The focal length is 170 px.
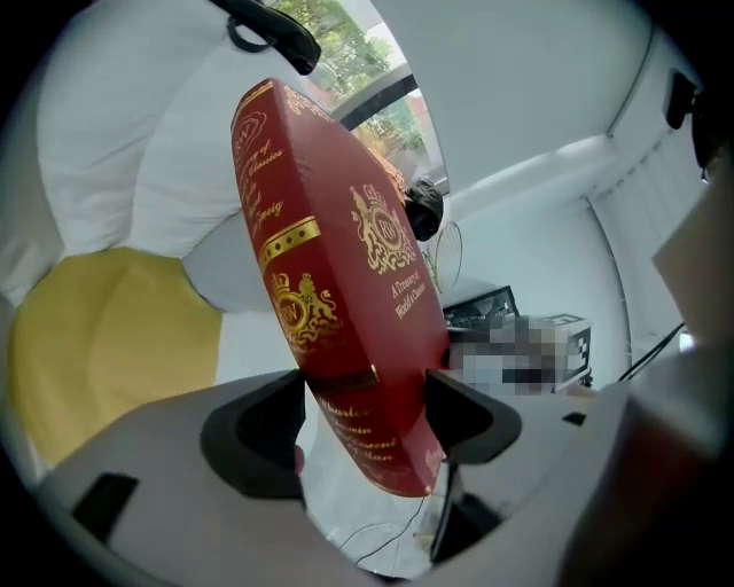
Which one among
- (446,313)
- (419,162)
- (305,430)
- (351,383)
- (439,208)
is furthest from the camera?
(446,313)

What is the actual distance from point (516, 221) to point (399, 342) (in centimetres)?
245.6

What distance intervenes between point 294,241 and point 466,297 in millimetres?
2324

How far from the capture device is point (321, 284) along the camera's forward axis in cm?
6.1

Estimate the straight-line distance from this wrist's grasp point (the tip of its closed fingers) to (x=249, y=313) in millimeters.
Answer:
287

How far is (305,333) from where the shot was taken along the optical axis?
2.55 inches

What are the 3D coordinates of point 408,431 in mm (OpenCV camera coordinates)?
(21, 67, 69)

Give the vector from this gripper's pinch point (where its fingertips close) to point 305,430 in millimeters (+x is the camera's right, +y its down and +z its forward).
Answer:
(-134, 240, 191)

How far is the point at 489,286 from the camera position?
72.50 inches

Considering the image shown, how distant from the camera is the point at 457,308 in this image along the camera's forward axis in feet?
5.580

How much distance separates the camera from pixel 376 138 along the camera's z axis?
0.750 m

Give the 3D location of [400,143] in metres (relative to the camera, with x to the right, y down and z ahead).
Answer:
(0.212, -0.882, 0.828)

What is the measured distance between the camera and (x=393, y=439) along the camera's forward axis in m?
0.063

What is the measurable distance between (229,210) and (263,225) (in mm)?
253

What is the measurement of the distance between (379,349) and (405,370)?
2.5cm

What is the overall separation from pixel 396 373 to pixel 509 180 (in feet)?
5.204

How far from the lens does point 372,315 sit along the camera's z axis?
2.83 inches

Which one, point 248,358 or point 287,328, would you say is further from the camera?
point 248,358

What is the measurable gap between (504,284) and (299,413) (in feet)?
7.827

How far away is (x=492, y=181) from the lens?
97.6 cm

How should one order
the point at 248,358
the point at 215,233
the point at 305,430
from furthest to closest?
1. the point at 305,430
2. the point at 248,358
3. the point at 215,233

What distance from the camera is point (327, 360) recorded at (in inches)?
2.52

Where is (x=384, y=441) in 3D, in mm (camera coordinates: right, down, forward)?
(9, 68, 64)

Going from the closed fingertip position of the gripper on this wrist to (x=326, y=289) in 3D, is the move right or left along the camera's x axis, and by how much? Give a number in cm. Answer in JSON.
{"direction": "left", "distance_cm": 2.2}

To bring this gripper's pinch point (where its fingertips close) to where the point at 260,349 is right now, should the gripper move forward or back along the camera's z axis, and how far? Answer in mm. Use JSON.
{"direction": "forward", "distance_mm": 174}

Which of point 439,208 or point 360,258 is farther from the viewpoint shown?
point 439,208

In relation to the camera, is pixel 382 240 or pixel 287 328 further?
pixel 382 240
